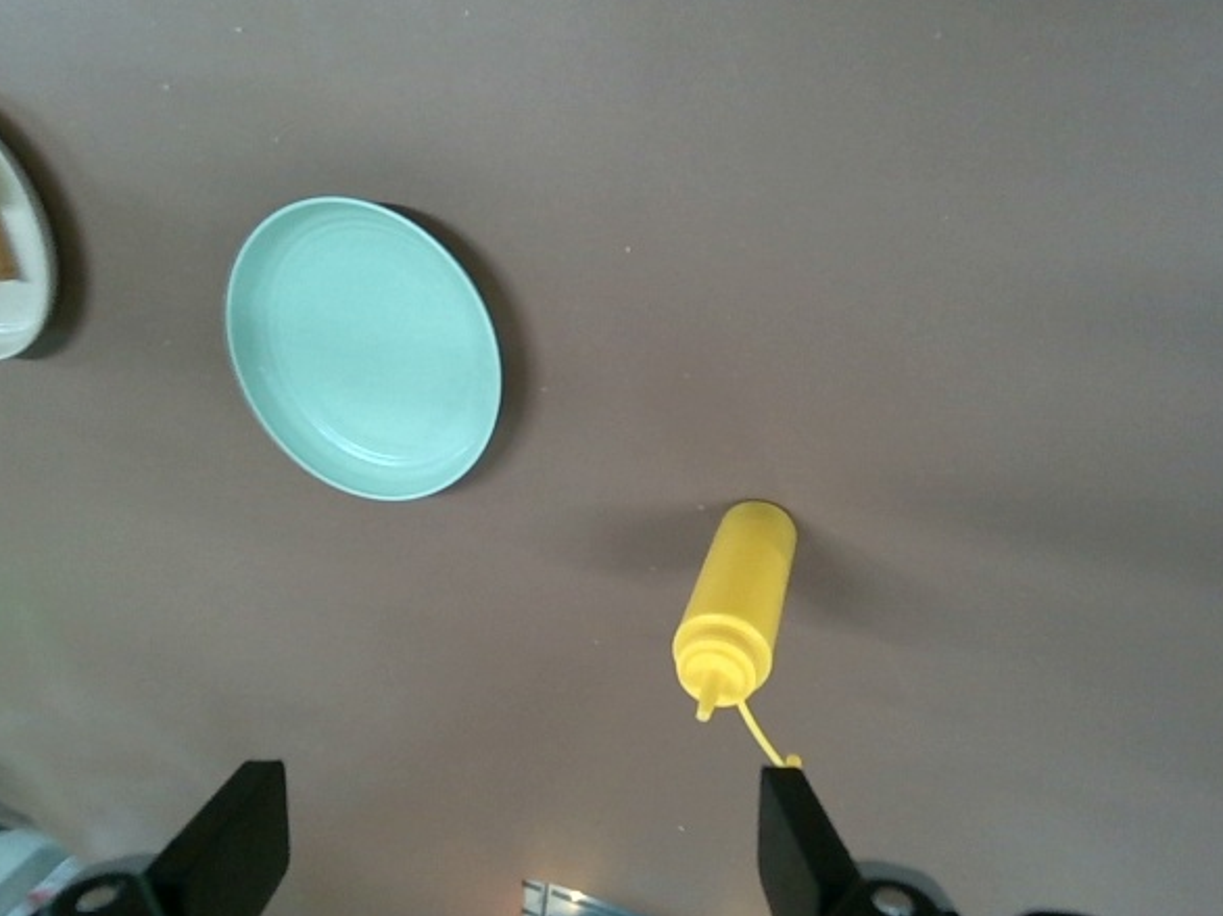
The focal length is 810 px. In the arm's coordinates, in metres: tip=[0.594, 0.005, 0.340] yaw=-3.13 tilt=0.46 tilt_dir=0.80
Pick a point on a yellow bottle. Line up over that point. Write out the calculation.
Yellow bottle: pixel (725, 641)
Spot straight below the gripper: (755, 353)
Gap right in the image ≈ 0.013 m, after correcting for the viewing angle (in raw pixels, the point is left of the landing spot)
Gap up in the image ≈ -0.097 m
Image right, in the arm's axes = (cos(yaw), sin(yaw)) = (cos(-3.13), sin(-3.13)) = (-1.000, -0.012)
Image up, in the arm's axes = (-sin(yaw), cos(yaw)) = (0.012, -1.000)
Move = gap right × image right + gap up × image up = 0.013 × (-1.000, -0.012) + (-0.097) × (0.012, -1.000) = (-0.014, 0.097) m
Goal = tip + move = (0.594, 0.005) + (-0.014, 0.097) = (0.580, 0.102) m
Length of the move = √((-0.014)² + 0.097²) = 0.098 m
Lined up before the move (within 0.02 m)? 0.098 ≥ 0.02, so no
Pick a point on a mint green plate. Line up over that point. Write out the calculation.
Mint green plate: pixel (357, 328)
Spot straight below the gripper: (755, 353)
Gap right in the image ≈ -0.256 m
Gap up in the image ≈ -0.002 m
Image right, in the arm's axes = (cos(yaw), sin(yaw)) = (cos(-3.13), sin(-3.13)) = (-1.000, -0.012)
Image up, in the arm's axes = (-sin(yaw), cos(yaw)) = (0.012, -1.000)
Move = gap right × image right + gap up × image up = -0.256 × (-1.000, -0.012) + (-0.002) × (0.012, -1.000) = (0.256, 0.005) m
Goal = tip + move = (0.594, 0.005) + (0.256, 0.005) = (0.850, 0.010) m
Length of the move = √(0.256² + 0.005²) = 0.256 m
Lined up before the move (within 0.02 m)? 0.256 ≥ 0.02, so no
